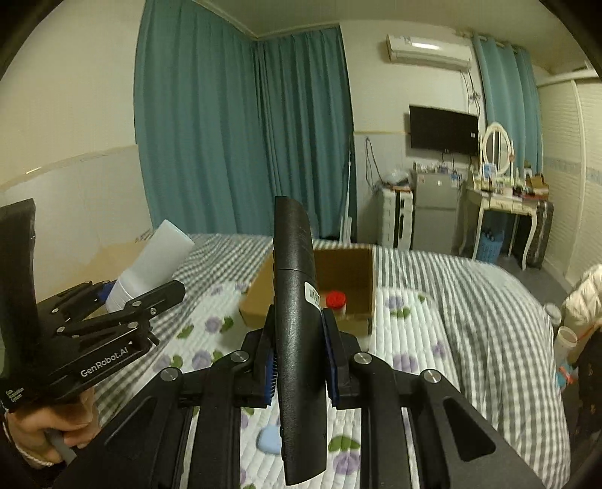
how much behind the spot at pixel (280,314) is the spot at pixel (299,127)
Measure in millimeters. Answer in JSON. Answer: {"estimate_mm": 2070}
Range to the spot at pixel (405,395)? Measure in millimeters. Answer in JSON. Answer: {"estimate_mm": 64}
For this image, determine the depth of the spot at pixel (254,122). Measure in millimeters. Answer in JSON. Answer: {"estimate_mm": 2031}
If I'm looking through this camera, how far away is the spot at pixel (344,160)? Measure in millimeters. Answer in JSON. Answer: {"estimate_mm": 2211}
